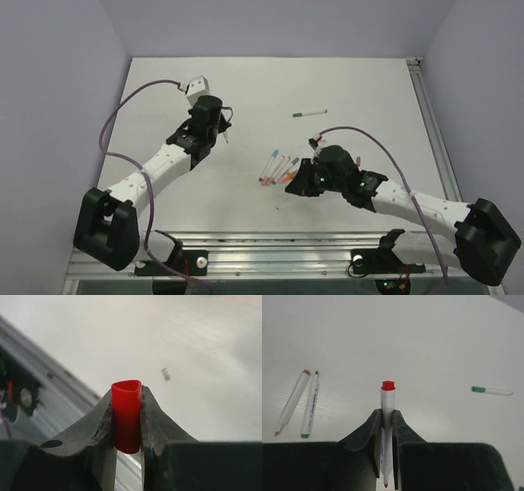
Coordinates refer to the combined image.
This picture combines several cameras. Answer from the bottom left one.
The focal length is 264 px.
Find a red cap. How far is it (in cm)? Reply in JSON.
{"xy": [126, 414], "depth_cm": 11.0}
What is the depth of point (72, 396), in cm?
34.2
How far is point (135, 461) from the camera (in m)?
0.29
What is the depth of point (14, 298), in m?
0.40
